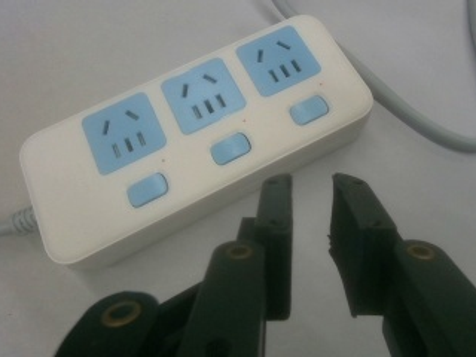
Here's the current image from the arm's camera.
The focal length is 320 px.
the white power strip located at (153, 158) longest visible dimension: 0.16 m
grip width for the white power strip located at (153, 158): 0.07 m
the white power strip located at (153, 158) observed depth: 0.15 m
